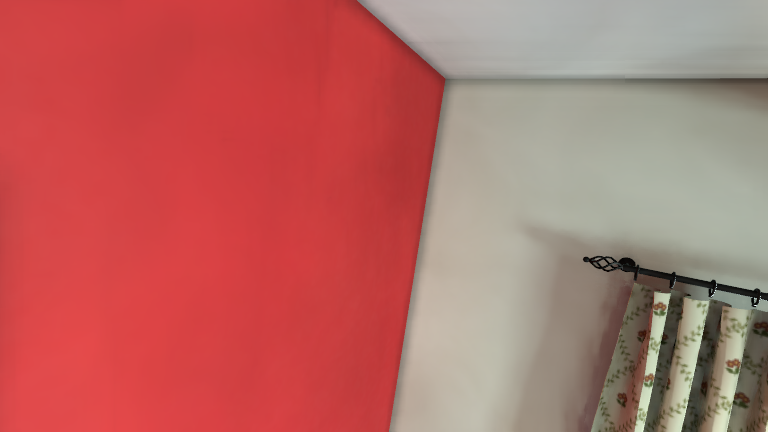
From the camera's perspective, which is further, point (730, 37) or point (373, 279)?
point (373, 279)

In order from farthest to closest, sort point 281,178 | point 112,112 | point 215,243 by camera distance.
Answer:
point 281,178, point 215,243, point 112,112

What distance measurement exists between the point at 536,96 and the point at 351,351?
37.50 inches

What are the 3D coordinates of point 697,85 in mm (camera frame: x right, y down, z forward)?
(781, -325, 863)

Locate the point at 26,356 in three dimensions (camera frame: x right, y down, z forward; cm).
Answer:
(-43.6, 17.1, 42.2)

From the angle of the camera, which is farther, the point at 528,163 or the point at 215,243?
the point at 528,163

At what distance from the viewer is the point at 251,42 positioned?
596mm

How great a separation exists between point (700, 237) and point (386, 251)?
0.811 meters

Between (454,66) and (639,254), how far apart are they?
0.753 meters

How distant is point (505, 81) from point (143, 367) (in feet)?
3.832

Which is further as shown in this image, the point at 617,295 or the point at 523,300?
the point at 523,300

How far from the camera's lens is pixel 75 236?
0.442 meters

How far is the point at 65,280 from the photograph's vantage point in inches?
17.37

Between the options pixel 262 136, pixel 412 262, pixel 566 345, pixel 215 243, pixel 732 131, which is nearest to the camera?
pixel 215 243

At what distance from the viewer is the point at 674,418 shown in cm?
78.9

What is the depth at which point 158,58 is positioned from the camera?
48.5cm

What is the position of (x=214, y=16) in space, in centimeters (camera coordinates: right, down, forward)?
(-26.3, -31.0, 53.8)

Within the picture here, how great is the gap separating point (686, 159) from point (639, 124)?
0.458 feet

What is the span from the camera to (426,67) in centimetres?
110.3

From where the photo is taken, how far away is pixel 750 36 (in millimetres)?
652

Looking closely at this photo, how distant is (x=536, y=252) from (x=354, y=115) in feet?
2.228

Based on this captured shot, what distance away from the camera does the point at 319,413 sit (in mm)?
941

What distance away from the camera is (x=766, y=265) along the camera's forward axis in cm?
79.4
